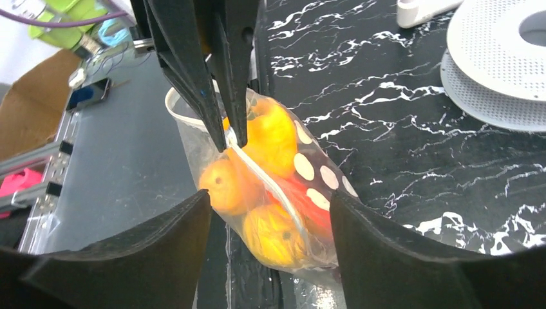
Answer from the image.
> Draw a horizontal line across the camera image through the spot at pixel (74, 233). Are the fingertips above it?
Yes
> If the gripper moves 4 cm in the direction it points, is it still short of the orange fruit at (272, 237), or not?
No
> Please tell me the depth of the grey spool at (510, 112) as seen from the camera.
Around 34.8 cm
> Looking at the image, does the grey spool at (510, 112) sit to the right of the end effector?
Yes
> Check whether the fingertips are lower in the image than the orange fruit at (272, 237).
No
